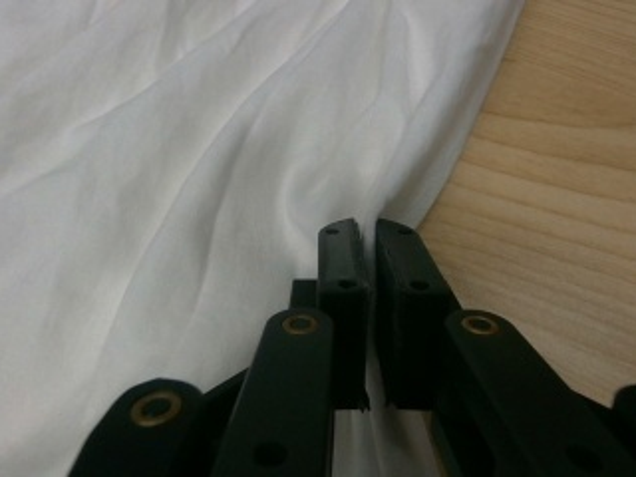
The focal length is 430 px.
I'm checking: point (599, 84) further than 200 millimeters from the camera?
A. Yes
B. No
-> B
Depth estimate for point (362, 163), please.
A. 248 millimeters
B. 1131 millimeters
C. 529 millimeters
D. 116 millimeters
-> D
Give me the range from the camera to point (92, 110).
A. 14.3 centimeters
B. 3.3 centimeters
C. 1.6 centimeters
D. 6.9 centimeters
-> A
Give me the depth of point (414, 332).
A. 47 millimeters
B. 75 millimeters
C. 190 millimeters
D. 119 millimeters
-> B
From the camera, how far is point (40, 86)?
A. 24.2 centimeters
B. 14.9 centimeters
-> B
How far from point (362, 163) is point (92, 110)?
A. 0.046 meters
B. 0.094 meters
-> B
